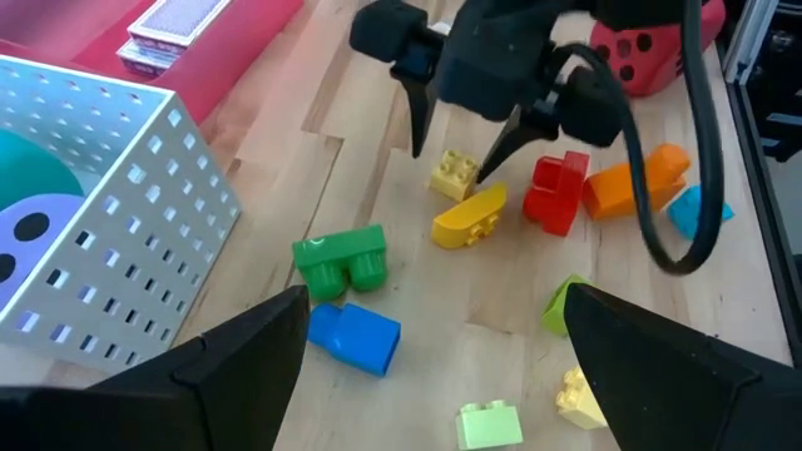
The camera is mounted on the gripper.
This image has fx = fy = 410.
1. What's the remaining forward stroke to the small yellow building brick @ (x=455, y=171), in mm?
230 millimeters.
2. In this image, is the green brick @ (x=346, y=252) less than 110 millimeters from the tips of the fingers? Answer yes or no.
No.
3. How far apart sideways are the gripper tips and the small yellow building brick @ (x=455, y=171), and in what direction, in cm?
Right by 3.1 centimeters.
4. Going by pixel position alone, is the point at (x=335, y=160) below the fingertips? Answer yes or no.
No.
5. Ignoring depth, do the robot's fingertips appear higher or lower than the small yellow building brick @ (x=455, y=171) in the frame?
Lower.
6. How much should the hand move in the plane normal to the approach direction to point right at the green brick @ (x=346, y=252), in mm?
Left by 50 millimeters, then down by 55 millimeters.
